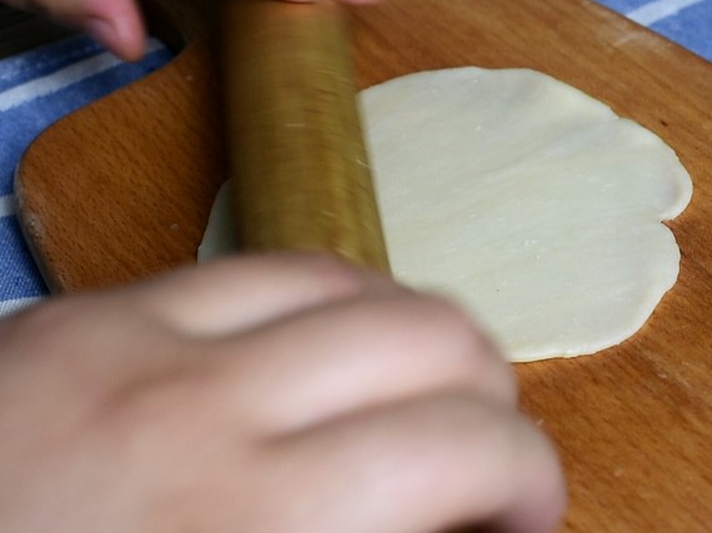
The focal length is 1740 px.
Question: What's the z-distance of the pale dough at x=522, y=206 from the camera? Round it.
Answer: Roughly 60 cm.

